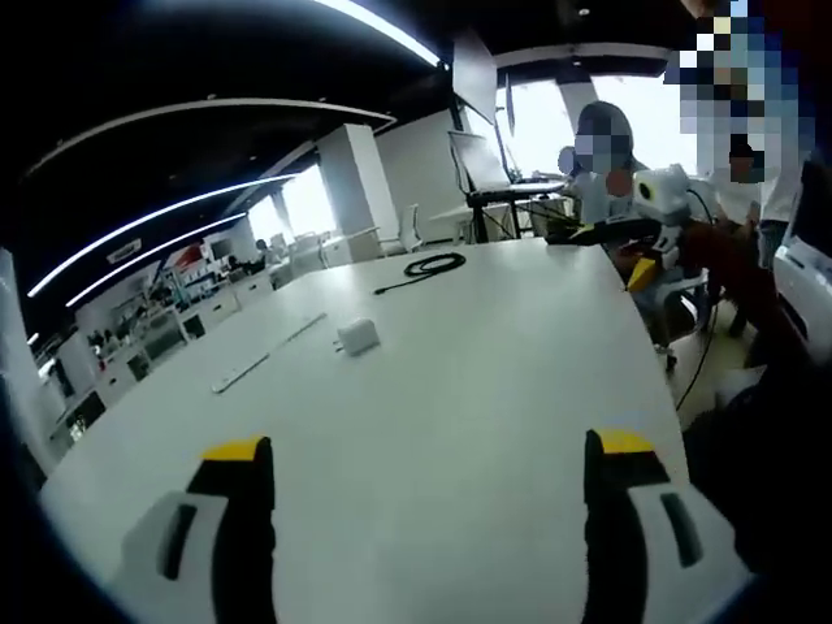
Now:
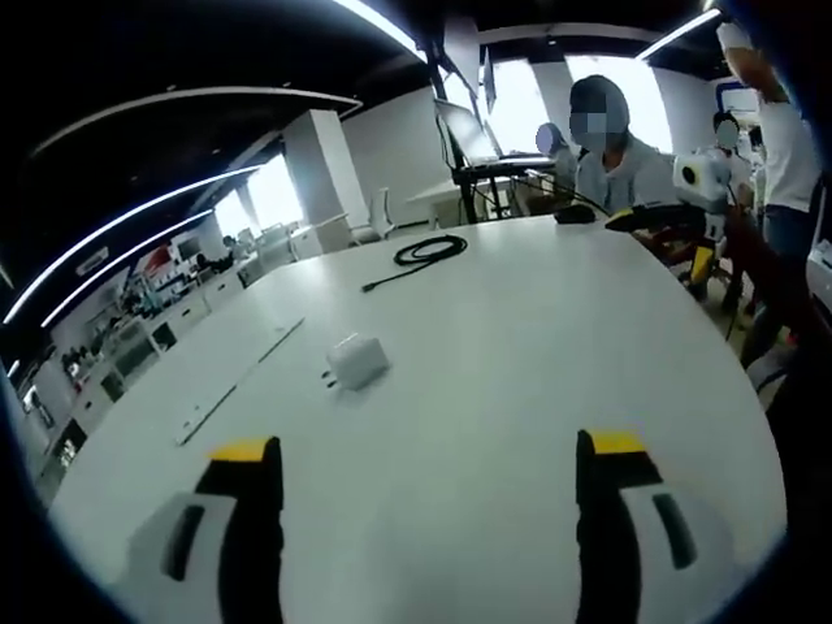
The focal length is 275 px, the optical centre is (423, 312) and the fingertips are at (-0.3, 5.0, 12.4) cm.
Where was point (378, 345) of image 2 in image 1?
[376, 326]
